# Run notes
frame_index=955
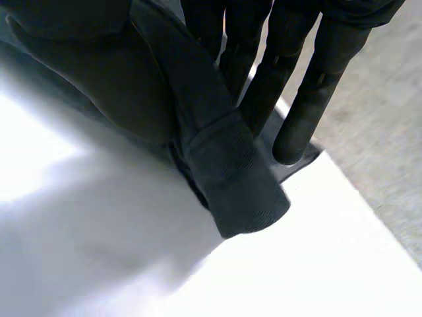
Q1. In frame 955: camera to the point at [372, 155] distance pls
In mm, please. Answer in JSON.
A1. {"value_mm": 504}

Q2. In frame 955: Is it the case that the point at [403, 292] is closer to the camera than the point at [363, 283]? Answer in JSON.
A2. {"value": false}

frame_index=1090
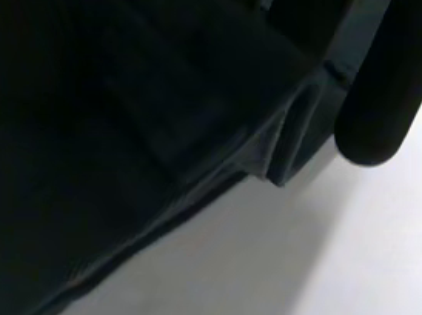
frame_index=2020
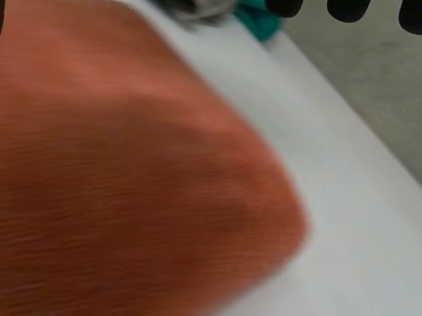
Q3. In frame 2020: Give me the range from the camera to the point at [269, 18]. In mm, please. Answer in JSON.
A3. {"value_mm": 626}

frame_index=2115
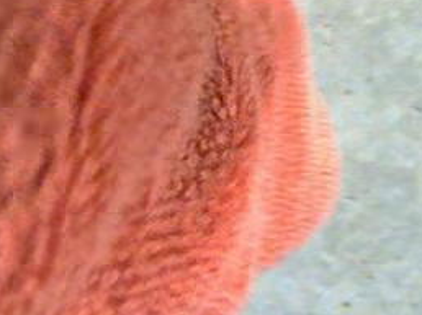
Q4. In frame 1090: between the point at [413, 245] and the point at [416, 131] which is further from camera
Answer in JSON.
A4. {"value": "point at [416, 131]"}

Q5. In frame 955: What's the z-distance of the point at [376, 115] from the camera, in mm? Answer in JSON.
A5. {"value_mm": 490}

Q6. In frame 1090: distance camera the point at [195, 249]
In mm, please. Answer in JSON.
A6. {"value_mm": 154}

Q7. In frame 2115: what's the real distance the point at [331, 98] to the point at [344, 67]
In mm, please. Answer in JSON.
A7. {"value_mm": 28}

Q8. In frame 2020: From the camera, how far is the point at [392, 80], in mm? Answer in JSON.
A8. {"value_mm": 698}

